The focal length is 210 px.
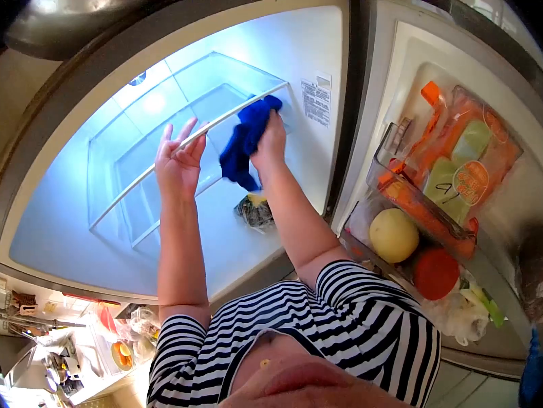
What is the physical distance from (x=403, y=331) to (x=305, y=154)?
42.9 centimetres

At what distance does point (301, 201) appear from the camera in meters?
0.388

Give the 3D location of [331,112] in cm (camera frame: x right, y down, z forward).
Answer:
(9.9, -15.2, 31.2)

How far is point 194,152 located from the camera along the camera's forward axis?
32.9 cm

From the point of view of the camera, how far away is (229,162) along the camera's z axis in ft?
1.332

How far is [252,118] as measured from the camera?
1.129 feet

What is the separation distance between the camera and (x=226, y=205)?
29.65 inches

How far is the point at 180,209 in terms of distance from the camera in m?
0.311

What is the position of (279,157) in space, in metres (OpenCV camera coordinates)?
(0.015, -0.084, 0.369)

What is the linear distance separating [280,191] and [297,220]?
0.064 metres

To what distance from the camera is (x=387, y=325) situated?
0.513 ft

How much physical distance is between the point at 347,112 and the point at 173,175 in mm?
308

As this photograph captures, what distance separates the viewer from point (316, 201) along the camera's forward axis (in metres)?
0.623

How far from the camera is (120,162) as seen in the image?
0.533 metres

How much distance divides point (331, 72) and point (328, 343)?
338 millimetres

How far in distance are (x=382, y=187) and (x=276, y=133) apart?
22.2 centimetres

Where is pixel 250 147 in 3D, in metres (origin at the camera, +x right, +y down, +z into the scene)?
(-0.038, -0.102, 0.362)

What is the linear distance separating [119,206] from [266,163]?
397mm
